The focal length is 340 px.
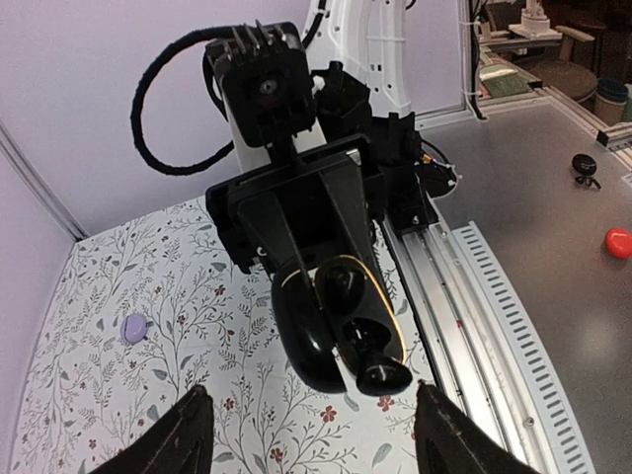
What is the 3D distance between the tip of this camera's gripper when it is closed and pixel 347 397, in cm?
27.8

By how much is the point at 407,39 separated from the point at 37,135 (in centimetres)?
82.3

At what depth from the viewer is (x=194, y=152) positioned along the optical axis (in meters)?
0.677

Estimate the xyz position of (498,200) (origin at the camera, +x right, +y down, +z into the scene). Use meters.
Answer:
(0.287, -0.049, 0.468)

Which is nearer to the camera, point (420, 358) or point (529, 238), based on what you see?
point (420, 358)

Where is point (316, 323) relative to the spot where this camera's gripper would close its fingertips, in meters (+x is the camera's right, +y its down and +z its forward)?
(0.001, -0.022, 0.014)

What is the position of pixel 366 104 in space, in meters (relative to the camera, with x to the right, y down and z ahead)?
(0.050, -0.120, 0.297)

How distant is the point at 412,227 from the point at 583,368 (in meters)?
0.300

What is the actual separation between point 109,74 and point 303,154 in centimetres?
58.2

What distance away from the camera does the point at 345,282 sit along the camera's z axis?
121mm

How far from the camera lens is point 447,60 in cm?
59.5

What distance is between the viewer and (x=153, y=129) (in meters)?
0.623

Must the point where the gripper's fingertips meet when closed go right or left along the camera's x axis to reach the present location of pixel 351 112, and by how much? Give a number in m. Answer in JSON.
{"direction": "right", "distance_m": 0.033}

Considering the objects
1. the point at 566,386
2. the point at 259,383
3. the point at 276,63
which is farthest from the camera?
the point at 259,383

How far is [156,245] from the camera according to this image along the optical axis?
1.993 feet

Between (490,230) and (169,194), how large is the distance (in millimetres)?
667

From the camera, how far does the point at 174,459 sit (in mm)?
63

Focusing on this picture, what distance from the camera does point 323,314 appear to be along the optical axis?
0.393ft

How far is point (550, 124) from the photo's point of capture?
56.4 centimetres

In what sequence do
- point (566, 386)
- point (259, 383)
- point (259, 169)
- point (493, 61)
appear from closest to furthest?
point (259, 169)
point (566, 386)
point (259, 383)
point (493, 61)

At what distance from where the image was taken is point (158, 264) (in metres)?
0.569

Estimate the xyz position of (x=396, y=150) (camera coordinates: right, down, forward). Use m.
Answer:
(0.110, -0.109, 0.428)

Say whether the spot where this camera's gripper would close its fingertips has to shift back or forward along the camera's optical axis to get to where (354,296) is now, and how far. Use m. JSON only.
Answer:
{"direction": "forward", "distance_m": 0.027}

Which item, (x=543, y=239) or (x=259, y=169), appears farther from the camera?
(x=543, y=239)

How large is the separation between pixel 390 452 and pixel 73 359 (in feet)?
1.731

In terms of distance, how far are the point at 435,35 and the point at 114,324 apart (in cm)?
80.0

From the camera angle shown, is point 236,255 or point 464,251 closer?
point 236,255
